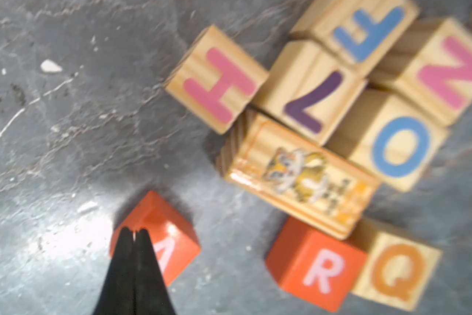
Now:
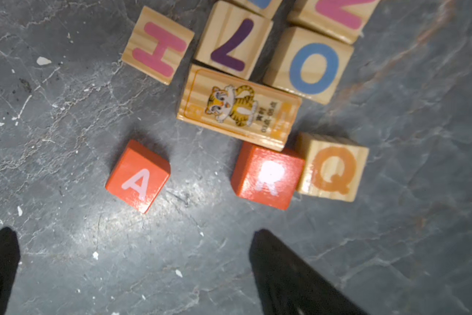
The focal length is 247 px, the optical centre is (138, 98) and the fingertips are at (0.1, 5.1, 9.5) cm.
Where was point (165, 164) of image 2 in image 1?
[191, 230]
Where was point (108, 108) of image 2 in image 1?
[128, 145]
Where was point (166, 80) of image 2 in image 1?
[221, 127]
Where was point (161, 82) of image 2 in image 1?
[212, 127]
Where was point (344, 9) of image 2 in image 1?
[449, 83]
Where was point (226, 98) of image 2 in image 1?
[292, 164]
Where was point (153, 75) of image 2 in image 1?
[204, 117]
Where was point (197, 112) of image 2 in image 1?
[252, 175]
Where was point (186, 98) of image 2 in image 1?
[242, 155]
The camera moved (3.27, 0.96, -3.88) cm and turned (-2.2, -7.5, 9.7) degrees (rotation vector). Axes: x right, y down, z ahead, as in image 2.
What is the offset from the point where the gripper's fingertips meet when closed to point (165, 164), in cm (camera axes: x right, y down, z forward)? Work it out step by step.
In image 1: (191, 230)
Lens distortion: small
Corrected for the turn = (191, 230) rotated by (2.2, 7.5, -9.7) degrees = (246, 210)
Parallax in x = 246 - 165 = 81 px
Pixels from centre = 246 - 138 = 108 px
Depth = (focal length * move right - pixels from centre * move ahead) / parallax = (247 * 3.27 - 108 * (-3.88)) / 81 = (807.69 - (-419.04)) / 81 = 1226.73 / 81 = 15.1 cm
Right of the camera: about 1.7 cm
Down from the camera: about 3.8 cm
Offset = (right, down, depth) - fingertips = (1.7, 3.8, 15.1) - (0.1, 5.1, 9.5) = (1.6, -1.3, 5.6) cm
Is that point where the fingertips would close? no
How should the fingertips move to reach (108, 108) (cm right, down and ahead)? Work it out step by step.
In image 1: (128, 145)
Lens distortion: small
Corrected for the turn = (128, 145) rotated by (2.2, 7.5, -9.7) degrees = (167, 134)
Parallax in x = 167 - 108 = 59 px
Pixels from centre = 167 - 138 = 29 px
Depth = (focal length * move right - pixels from centre * move ahead) / parallax = (247 * 3.27 - 29 * (-3.88)) / 59 = (807.69 - (-112.52)) / 59 = 920.21 / 59 = 15.6 cm
Right of the camera = (x - centre x) * depth / focal length = (108 - 138) * 15.6 / 247 = -1.9 cm
Down from the camera = (y - centre y) * depth / focal length = (108 - 98) * 15.6 / 247 = 0.6 cm
Offset = (right, down, depth) - fingertips = (-1.9, 0.6, 15.6) - (0.1, 5.1, 9.5) = (-2.0, -4.5, 6.1) cm
Is that point where the fingertips would close? no
